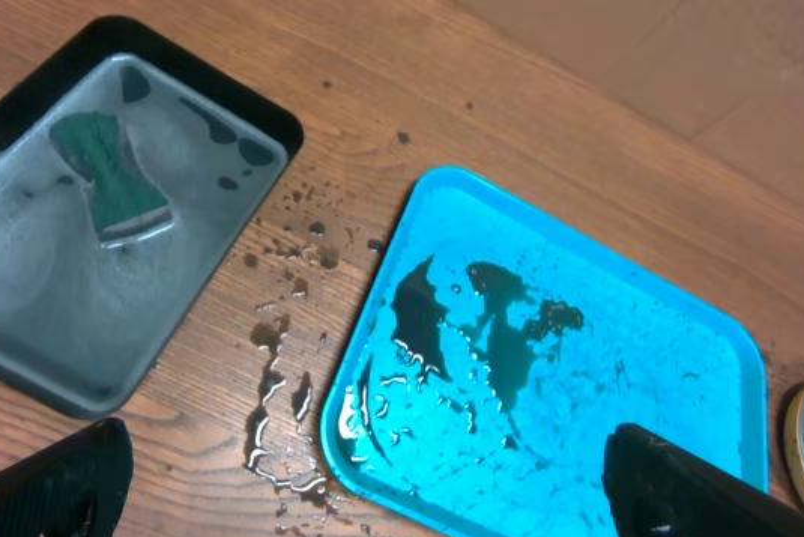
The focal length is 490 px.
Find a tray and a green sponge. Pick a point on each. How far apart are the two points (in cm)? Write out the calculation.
Tray: at (51, 263), depth ≈ 33.3 cm
Green sponge: at (131, 212), depth ≈ 34.0 cm
Offset in the image plane ≈ 6.3 cm
Depth offset = 34.0 - 33.3 = 0.7 cm
Total distance = √(offset in the image plane² + depth offset²) = √(6.3² + 0.7²) = 6.3 cm
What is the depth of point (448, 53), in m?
0.54
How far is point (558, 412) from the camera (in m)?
0.42
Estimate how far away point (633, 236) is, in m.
0.53
